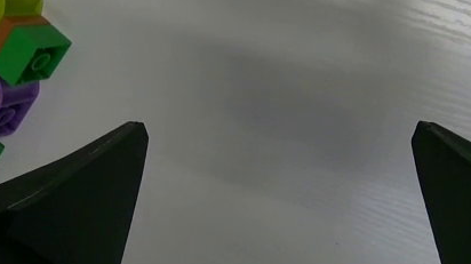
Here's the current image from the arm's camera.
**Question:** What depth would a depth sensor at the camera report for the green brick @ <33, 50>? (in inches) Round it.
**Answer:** Estimated at 10 inches.

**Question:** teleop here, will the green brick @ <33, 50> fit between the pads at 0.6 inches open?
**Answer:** no

